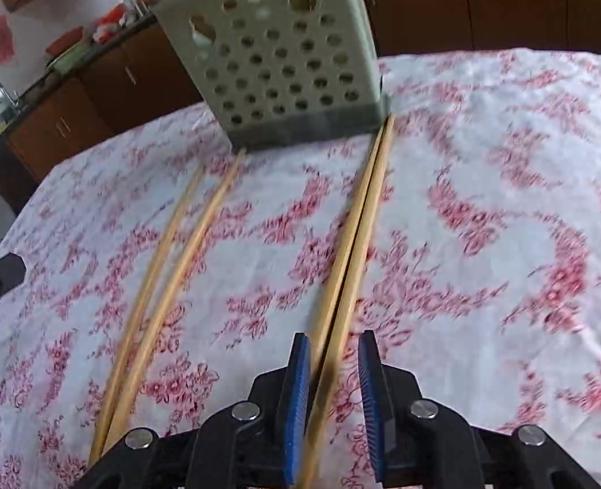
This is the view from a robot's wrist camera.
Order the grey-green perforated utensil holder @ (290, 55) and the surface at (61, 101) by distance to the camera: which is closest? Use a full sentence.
For the grey-green perforated utensil holder @ (290, 55) versus the surface at (61, 101), closer to the camera is the grey-green perforated utensil holder @ (290, 55).
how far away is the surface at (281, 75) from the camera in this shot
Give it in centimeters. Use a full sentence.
The surface at (281, 75) is at a depth of 21.4 centimeters.
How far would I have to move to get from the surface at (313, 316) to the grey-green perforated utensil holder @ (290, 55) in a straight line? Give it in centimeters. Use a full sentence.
Measured in 3D, the distance from the surface at (313, 316) to the grey-green perforated utensil holder @ (290, 55) is 15.9 centimeters.
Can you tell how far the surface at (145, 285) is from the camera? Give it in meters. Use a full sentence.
From the lens, the surface at (145, 285) is about 0.208 meters away.
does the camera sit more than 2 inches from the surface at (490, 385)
yes
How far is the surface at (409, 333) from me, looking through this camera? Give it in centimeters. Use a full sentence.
The camera is separated from the surface at (409, 333) by 13.5 centimeters.
